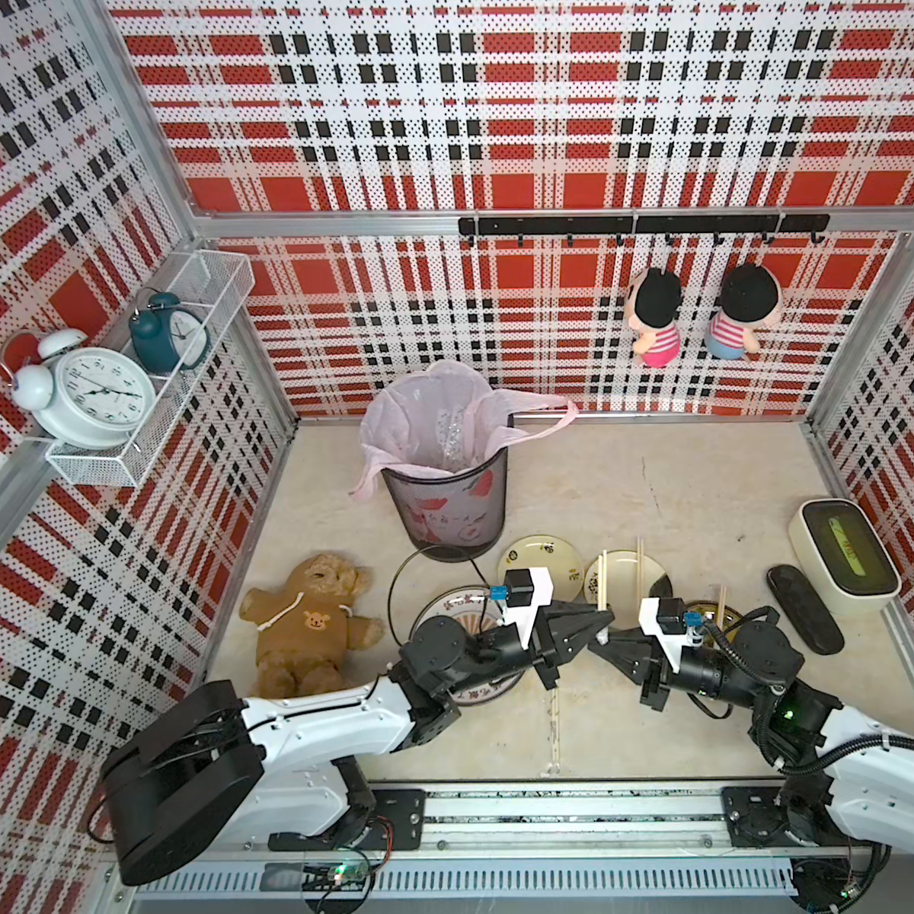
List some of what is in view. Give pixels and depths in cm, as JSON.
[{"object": "black mesh trash bin", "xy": [461, 516], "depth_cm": 89.6}, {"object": "doll with striped shirt", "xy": [749, 295], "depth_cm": 93.3}, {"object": "black remote control", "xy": [809, 612], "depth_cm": 91.5}, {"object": "pink plastic bin liner", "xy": [434, 420], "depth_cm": 97.7}, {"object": "doll with pink dress", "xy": [653, 302], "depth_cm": 97.1}, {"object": "aluminium base rail", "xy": [488, 848], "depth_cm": 74.2}]
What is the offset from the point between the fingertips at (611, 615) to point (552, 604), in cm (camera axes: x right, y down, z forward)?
-6.9, -1.3, -0.4
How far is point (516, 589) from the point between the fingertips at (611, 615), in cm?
14.3
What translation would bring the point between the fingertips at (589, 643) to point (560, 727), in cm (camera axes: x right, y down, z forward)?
-3.1, 16.3, 12.6
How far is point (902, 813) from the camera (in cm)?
56.9
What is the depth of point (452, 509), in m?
0.88
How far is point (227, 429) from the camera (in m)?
1.05
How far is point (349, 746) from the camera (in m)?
0.54
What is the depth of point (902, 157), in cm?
85.8
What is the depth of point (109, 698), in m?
0.74
